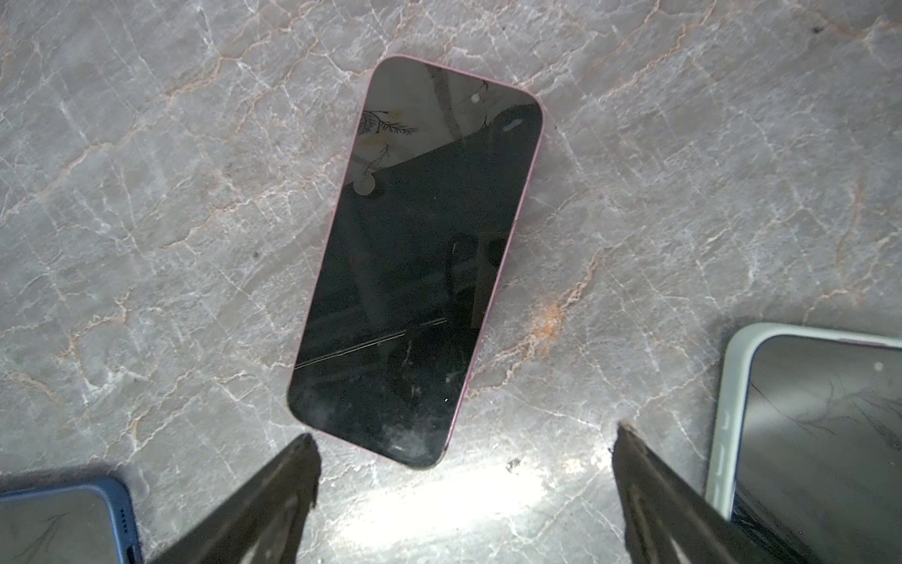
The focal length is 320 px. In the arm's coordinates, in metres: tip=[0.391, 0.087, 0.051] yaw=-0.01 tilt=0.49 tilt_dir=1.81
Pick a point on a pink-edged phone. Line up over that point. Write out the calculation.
Pink-edged phone: pixel (419, 263)
Where the gripper would land: (472, 398)
Gap right in the image ≈ -0.020 m
Gap up in the image ≈ 0.053 m
Image right, in the arm's axes = (cos(yaw), sin(yaw)) = (cos(-0.01), sin(-0.01)) = (1.000, -0.010)
Image up, in the arm's axes = (-sin(yaw), cos(yaw)) = (0.010, 1.000)
Move = gap right × image right + gap up × image up = -0.020 × (1.000, -0.010) + 0.053 × (0.010, 1.000) = (-0.019, 0.053) m
Target = tip + move = (0.391, 0.087) + (-0.019, 0.053) = (0.372, 0.140) m
Distance to move = √((-0.019)² + 0.053²) = 0.056 m
Lined up to begin with (within 0.02 m)? 0.056 ≥ 0.02, so no
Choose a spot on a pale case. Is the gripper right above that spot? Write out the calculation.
Pale case: pixel (810, 439)
Where the gripper would land: (472, 398)
Gap right in the image ≈ 0.125 m
Gap up in the image ≈ -0.009 m
Image right, in the arm's axes = (cos(yaw), sin(yaw)) = (cos(-0.01), sin(-0.01)) = (1.000, -0.010)
Image up, in the arm's axes = (-sin(yaw), cos(yaw)) = (0.010, 1.000)
Move = gap right × image right + gap up × image up = 0.125 × (1.000, -0.010) + (-0.009) × (0.010, 1.000) = (0.125, -0.010) m
Target = tip + move = (0.391, 0.087) + (0.125, -0.010) = (0.516, 0.077) m
Distance to move = √(0.125² + (-0.010)²) = 0.125 m
Lined up (within 0.02 m)? 0.125 ≥ 0.02, so no
